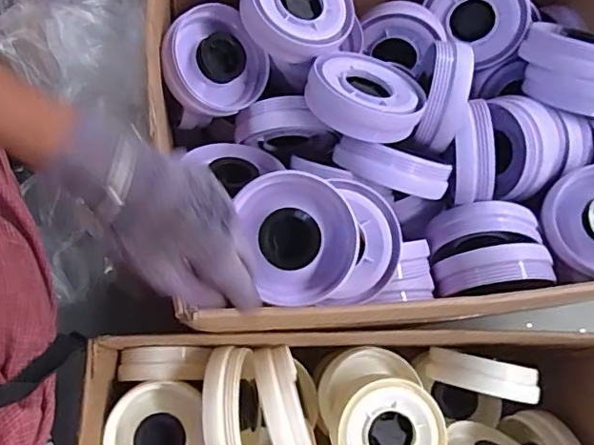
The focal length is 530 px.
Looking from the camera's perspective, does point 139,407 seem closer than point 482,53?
Yes

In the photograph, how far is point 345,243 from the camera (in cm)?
53.7

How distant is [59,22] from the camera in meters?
0.584

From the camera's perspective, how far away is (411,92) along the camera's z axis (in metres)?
0.614

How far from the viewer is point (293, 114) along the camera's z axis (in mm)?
618

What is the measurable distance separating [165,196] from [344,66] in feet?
1.288

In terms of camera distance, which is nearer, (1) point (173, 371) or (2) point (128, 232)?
(2) point (128, 232)

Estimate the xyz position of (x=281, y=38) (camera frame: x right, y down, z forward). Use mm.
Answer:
(-19, -211, 600)

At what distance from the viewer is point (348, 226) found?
53.3 cm

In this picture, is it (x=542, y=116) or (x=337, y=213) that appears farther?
(x=542, y=116)

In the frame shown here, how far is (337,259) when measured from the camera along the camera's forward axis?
1.777ft

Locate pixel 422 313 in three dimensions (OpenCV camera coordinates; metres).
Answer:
(0.118, 0.087, 0.547)

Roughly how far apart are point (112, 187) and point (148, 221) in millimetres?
30

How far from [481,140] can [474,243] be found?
12.2 centimetres

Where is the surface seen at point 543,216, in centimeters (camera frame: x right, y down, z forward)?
(29.1, -1.0, 68.9)

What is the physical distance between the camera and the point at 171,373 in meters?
0.668

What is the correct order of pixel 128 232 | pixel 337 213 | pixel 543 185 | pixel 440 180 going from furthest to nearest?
pixel 543 185
pixel 440 180
pixel 337 213
pixel 128 232

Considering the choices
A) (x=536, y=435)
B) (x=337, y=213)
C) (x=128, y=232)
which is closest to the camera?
(x=128, y=232)

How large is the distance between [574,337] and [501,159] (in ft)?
0.726

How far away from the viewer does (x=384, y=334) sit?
2.055 ft

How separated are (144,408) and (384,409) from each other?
293mm

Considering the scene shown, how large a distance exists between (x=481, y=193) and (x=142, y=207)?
479mm

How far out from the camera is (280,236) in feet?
1.691
